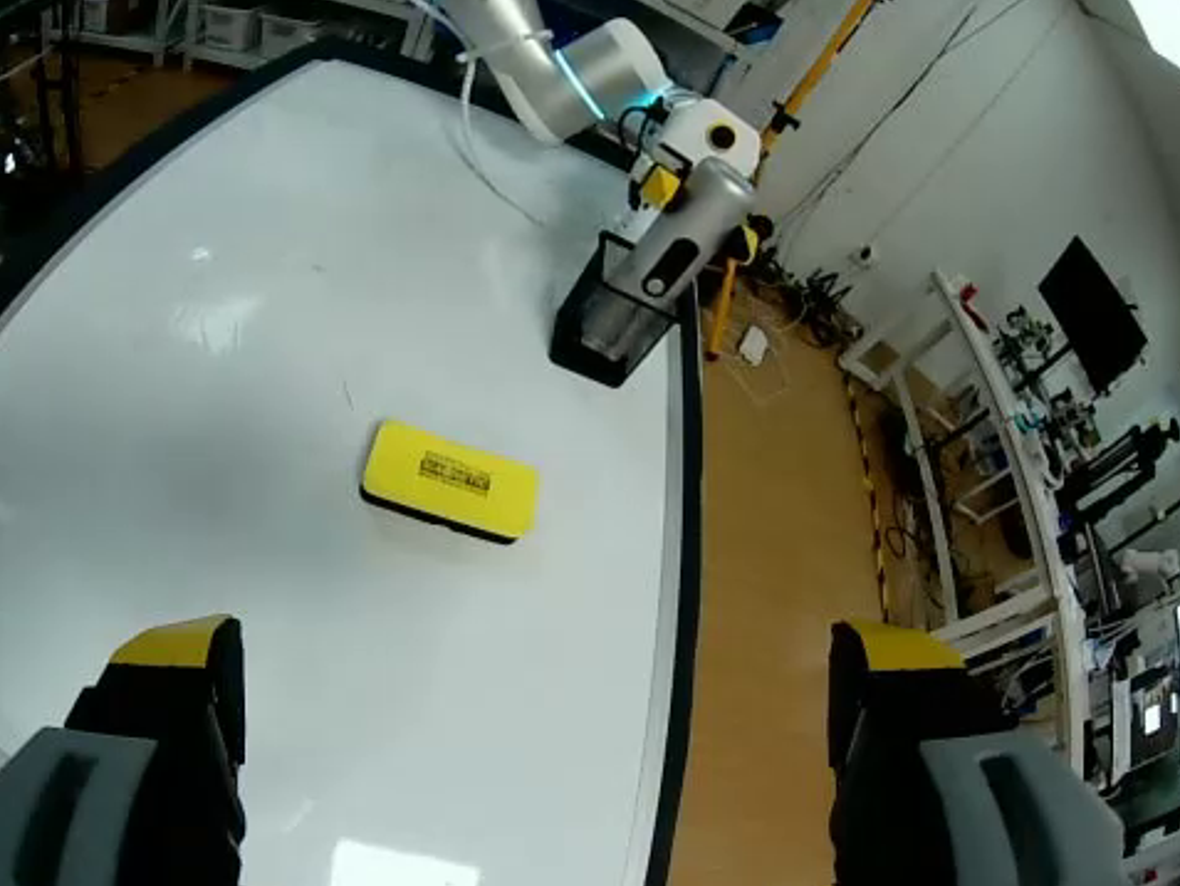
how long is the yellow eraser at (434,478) 11.0 centimetres
